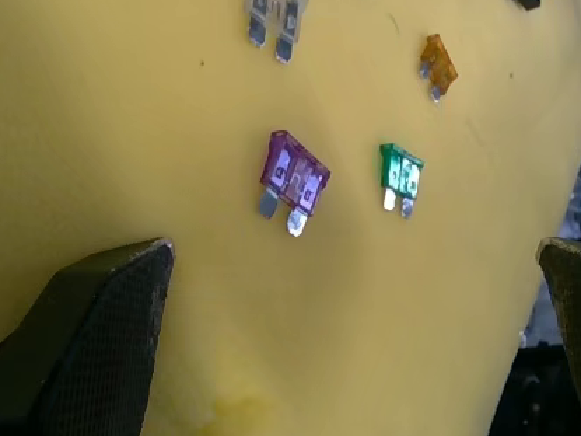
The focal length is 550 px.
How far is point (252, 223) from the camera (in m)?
0.11
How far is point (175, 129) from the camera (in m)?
0.10
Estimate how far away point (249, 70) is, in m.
0.12
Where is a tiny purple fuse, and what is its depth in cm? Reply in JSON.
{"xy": [294, 175], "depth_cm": 12.5}
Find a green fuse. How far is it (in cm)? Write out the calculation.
Location: (399, 178)
Edges: (401, 147), (404, 216)
Apparent size = sqrt((404 - 401)^2 + (216 - 147)^2) = 69 px
Actual size: about 2.0 cm
Depth = focal length * actual size / apparent size = 550 * 2.0 / 69 = 15.9 cm
